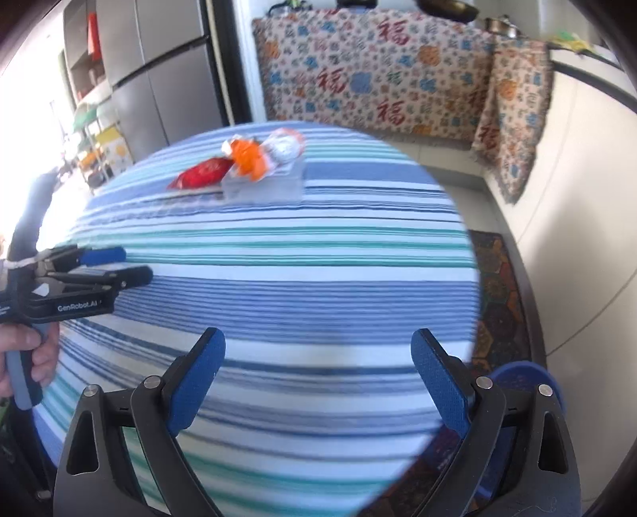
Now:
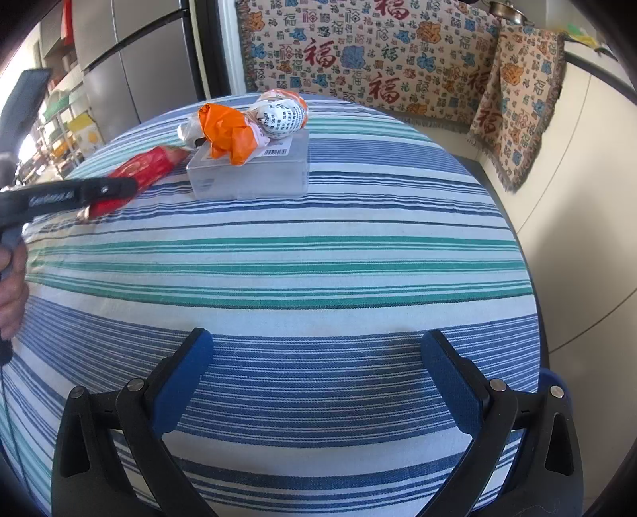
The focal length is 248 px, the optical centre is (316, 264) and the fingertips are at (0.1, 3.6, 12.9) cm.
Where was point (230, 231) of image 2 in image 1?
[249, 223]
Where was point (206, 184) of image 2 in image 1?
[234, 193]
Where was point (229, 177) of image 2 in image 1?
[250, 189]
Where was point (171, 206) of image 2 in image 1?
[208, 208]
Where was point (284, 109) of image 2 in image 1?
[286, 144]
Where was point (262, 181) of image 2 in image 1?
[271, 192]
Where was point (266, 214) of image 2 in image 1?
[274, 214]
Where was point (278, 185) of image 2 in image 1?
[282, 195]
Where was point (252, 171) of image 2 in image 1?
[265, 185]
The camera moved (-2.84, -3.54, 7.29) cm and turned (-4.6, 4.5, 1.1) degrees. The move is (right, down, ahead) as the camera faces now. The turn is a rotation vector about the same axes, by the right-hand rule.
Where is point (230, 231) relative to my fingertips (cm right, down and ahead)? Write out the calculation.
Same point in image 1: (249, 223)
Lens distortion: small
Corrected for the turn = (249, 223) rotated by (4.6, -4.5, -1.1) degrees = (225, 202)
Shift in y = 202 − 231 = -29 px
Pixels from centre = 202 − 264 = -62 px
Depth = (focal length × move down − pixels from centre × move ahead) ÷ shift = (248 × (-3.54) − (-62) × 7.29) ÷ (-29) = (-877.92 − (-451.98)) ÷ (-29) = -425.94 ÷ (-29) = 14.7 cm
Right of the camera ≈ -5.4 cm
Down from the camera ≈ -2.1 cm
Offset = (right, down, depth) − fingertips = (-5.4, -2.1, 14.7) − (0.1, 3.6, 12.9) = (-5.5, -5.7, 1.8) cm
Between the fingers? no
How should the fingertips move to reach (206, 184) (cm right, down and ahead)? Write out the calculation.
Same point in image 1: (234, 193)
Lens distortion: too large to triangulate
Depth by eye ≈ 15.5 cm
Right of the camera ≈ -7.7 cm
Down from the camera ≈ -5.7 cm
Offset = (right, down, depth) − fingertips = (-7.7, -5.7, 15.5) − (0.1, 3.6, 12.9) = (-7.8, -9.3, 2.6) cm
Between the fingers? no
